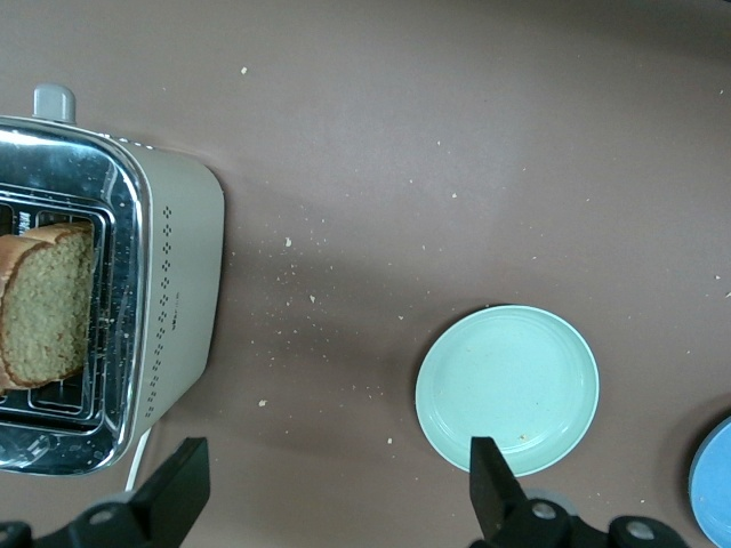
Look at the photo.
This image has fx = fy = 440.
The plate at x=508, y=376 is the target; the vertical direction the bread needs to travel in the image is down.
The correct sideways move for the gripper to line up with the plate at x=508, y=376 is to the right.
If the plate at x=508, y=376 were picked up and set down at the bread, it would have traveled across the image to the left.
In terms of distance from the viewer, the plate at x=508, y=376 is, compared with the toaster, farther.
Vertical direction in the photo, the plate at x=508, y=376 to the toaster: up.
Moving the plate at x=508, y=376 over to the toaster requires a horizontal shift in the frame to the left.
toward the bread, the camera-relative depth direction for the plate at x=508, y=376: closer
